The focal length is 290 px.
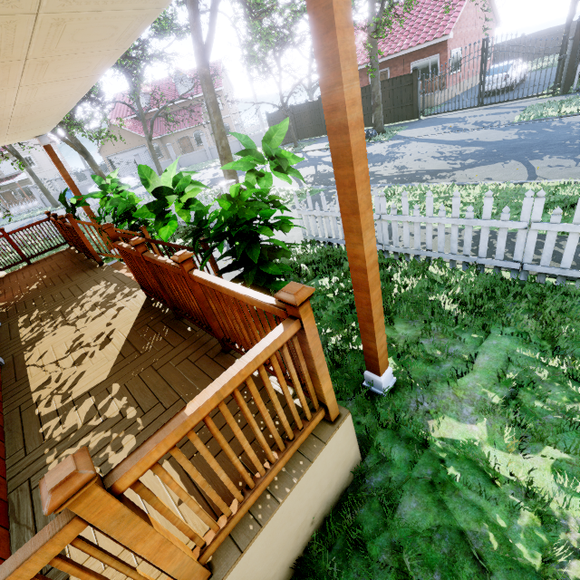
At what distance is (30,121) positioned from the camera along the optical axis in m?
5.50

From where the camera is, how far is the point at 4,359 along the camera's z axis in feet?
12.9

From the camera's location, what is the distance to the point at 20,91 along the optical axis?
3.56 metres

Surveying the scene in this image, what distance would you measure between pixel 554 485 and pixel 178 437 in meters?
2.58

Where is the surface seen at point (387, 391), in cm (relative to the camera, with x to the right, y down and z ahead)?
(95, 99, 284)

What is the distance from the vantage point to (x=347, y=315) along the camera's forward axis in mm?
4121

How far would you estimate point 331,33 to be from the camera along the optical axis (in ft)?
4.87

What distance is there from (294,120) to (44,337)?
24467 millimetres

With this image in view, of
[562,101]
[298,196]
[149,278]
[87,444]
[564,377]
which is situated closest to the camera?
[87,444]

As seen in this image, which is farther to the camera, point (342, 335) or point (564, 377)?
point (342, 335)

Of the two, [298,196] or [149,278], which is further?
[298,196]

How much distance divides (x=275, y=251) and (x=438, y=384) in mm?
2469

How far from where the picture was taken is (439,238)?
4.44 metres

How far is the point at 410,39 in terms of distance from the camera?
2027 cm

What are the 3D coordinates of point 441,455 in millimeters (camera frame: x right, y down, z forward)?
(1236, 1347, 2361)

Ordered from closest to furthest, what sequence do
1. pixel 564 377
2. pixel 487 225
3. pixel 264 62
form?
pixel 564 377
pixel 487 225
pixel 264 62

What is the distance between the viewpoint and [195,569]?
138cm

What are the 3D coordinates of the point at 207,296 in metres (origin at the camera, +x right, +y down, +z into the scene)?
(-0.70, 0.06, 2.48)

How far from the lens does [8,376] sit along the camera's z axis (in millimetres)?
3545

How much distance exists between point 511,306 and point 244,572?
3666 millimetres

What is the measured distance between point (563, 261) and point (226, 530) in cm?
448

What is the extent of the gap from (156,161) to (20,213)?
752 inches

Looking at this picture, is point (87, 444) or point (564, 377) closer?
point (87, 444)
